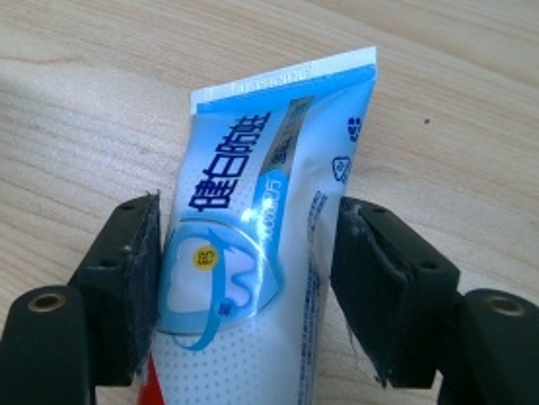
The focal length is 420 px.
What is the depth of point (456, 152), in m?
0.141
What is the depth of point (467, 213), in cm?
13.4
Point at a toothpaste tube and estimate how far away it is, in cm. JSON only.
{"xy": [275, 121], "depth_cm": 9.6}
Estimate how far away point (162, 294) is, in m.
0.079
